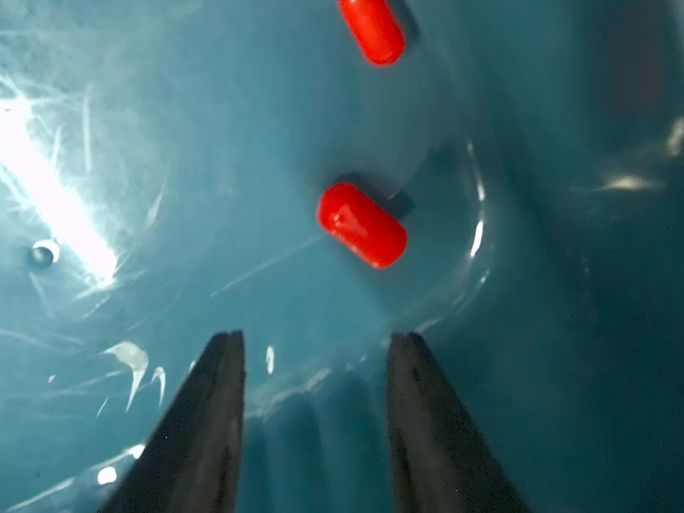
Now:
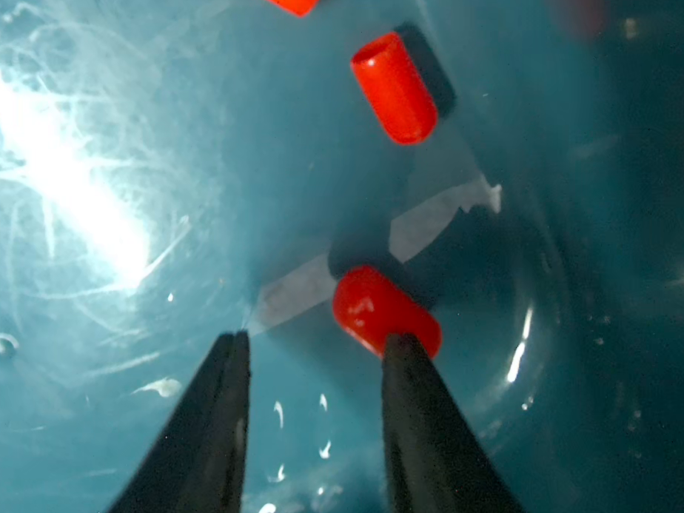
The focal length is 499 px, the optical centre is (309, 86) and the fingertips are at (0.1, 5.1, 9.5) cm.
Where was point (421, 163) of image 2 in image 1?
[392, 86]
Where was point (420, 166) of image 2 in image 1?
[391, 88]
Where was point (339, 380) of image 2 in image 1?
[326, 277]
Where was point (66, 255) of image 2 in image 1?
[101, 170]
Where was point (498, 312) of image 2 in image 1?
[455, 209]
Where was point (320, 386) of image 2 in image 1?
[310, 283]
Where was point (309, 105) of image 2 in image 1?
[304, 38]
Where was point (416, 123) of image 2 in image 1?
[388, 48]
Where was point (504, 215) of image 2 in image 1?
[459, 125]
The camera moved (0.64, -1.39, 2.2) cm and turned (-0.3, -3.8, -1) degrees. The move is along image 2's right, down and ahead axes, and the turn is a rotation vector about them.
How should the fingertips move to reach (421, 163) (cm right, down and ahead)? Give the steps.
In image 1: (392, 86)
Lens distortion: small
With the camera's turn undone = (392, 86) rotated by (0.3, 3.8, 1) degrees = (426, 85)
Shift in y = 85 - 163 = -78 px
Pixels from centre = 85 - 86 = -1 px
Depth = (focal length * move down - pixels from centre * move ahead) / shift = (499 * (-1.39) - (-1) * 2.2) / (-78) = (-693.61 - (-2.2)) / (-78) = -691.41 / (-78) = 8.9 cm
Right of the camera = (x - centre x) * depth / focal length = (421 - 309) * 8.9 / 499 = 2.0 cm
Down from the camera = (y - centre y) * depth / focal length = (163 - 86) * 8.9 / 499 = 1.4 cm
From the fingertips = (right, down, depth) - fingertips = (2.0, 1.4, 8.9) - (0.1, 5.1, 9.5) = (1.9, -3.7, -0.6) cm
Is that point where the fingertips would close? no
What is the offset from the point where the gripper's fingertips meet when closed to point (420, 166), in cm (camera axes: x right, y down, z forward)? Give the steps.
In image 1: (391, 88)
Lens distortion: small
With the camera's turn undone = (391, 88) rotated by (0.3, 3.8, 1) degrees = (425, 87)
Shift in y = 87 - 166 = -79 px
Pixels from centre = 87 - 86 = 1 px
Depth = (focal length * move down - pixels from centre * move ahead) / shift = (499 * (-1.39) - 1 * 2.2) / (-79) = (-693.61 - 2.2) / (-79) = -695.81 / (-79) = 8.8 cm
Right of the camera = (x - centre x) * depth / focal length = (420 - 309) * 8.8 / 499 = 2.0 cm
Down from the camera = (y - centre y) * depth / focal length = (166 - 86) * 8.8 / 499 = 1.4 cm
From the fingertips = (right, down, depth) - fingertips = (2.0, 1.4, 8.8) - (0.1, 5.1, 9.5) = (1.9, -3.7, -0.7) cm
Is that point where the fingertips would close? no
